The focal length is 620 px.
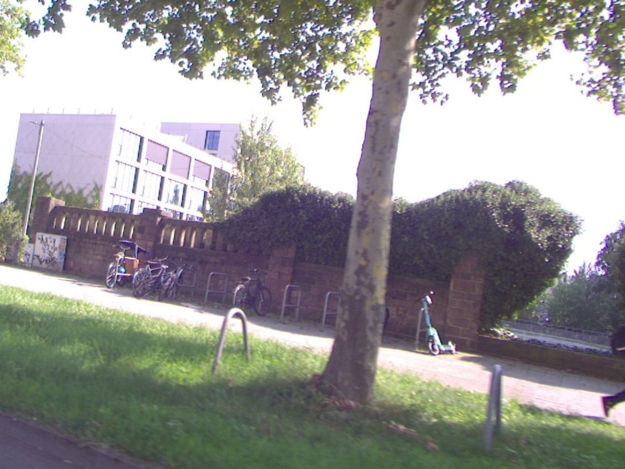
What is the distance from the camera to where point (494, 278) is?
14.7 meters

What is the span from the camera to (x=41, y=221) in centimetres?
2021

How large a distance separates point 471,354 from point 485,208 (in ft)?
10.1

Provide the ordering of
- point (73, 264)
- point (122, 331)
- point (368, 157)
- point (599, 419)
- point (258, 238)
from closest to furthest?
point (368, 157) → point (122, 331) → point (599, 419) → point (258, 238) → point (73, 264)

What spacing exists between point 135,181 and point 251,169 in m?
36.7

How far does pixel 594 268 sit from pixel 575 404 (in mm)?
53956

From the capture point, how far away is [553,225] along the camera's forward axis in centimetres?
1455

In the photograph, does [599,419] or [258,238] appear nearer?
[599,419]

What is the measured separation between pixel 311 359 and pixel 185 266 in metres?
10.3

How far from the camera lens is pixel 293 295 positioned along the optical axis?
16.5 metres

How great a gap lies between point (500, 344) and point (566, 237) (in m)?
2.70

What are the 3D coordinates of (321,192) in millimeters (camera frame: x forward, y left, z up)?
(16284, -195, 1053)

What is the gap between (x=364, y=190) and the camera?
6.32 m

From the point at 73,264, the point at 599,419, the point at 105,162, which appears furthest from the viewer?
the point at 105,162

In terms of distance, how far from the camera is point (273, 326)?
13.2 m

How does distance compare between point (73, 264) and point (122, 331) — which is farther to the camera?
point (73, 264)

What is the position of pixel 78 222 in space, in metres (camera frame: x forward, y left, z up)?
(19.99, 7.92, 0.41)

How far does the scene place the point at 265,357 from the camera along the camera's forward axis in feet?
26.3

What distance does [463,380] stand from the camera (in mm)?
9882

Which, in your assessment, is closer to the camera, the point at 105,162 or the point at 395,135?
the point at 395,135

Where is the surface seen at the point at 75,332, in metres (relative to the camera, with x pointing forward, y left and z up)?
(7.03, 2.83, -1.13)

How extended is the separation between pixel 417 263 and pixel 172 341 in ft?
28.8

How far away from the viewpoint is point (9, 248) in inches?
801
